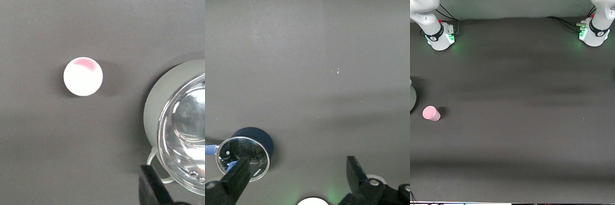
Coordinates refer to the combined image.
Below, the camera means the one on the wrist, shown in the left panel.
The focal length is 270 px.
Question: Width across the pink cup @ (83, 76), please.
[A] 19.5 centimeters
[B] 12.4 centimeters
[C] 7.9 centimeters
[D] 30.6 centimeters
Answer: [C] 7.9 centimeters

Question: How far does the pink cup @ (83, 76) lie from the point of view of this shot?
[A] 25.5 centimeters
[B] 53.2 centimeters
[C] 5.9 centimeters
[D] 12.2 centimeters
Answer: [B] 53.2 centimeters

